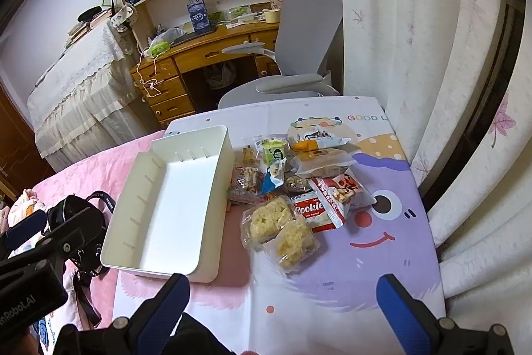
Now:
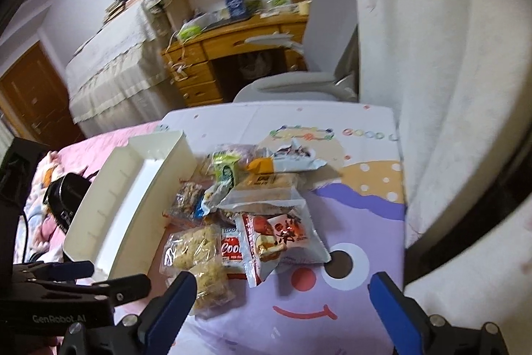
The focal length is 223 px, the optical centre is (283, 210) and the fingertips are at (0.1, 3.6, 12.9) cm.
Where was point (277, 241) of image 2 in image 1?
[346, 191]
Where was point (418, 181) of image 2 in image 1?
[417, 141]
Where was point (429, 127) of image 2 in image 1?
[421, 106]
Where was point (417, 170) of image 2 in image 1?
[414, 135]
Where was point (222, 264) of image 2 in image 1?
[306, 221]
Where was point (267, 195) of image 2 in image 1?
[330, 160]
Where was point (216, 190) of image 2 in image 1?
[278, 167]
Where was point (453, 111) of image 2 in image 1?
[442, 95]
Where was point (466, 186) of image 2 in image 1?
[453, 133]
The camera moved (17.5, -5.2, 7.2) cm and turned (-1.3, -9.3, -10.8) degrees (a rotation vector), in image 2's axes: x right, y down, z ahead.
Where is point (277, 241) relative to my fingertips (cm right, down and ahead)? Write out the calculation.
Match in image 1: (346, 191)
Lens distortion: small
Without the rotation = (346, 191) rotated by (1.3, 9.3, 10.8) degrees = (390, 201)
Disparity in x = 390 - 277 = 113 px
Pixels from centre = 390 - 283 = 107 px
Depth = (focal length · move right - pixels from centre · move ahead) / disparity = (223 · 17.5 - 107 · 7.2) / 113 = (3902.5 - 770.4) / 113 = 3132.1 / 113 = 27.7 cm
Right of the camera = (x - centre x) · depth / focal length = (277 - 283) · 27.7 / 223 = -0.7 cm
Down from the camera = (y - centre y) · depth / focal length = (241 - 210) · 27.7 / 223 = 3.9 cm
From the fingertips = (right, down, depth) - fingertips = (-0.7, 3.9, 27.7) - (0.1, 3.6, 12.9) = (-0.8, 0.3, 14.8) cm
Between the fingers? no
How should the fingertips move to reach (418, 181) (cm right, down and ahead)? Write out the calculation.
Match in image 1: (417, 141)
Lens distortion: too large to triangulate
Estimated depth ≈ 26.7 cm
Right of the camera ≈ 18.7 cm
Down from the camera ≈ -4.0 cm
From the fingertips = (right, down, depth) - fingertips = (18.7, -4.0, 26.7) - (0.1, 3.6, 12.9) = (18.6, -7.6, 13.8) cm
Between the fingers? no
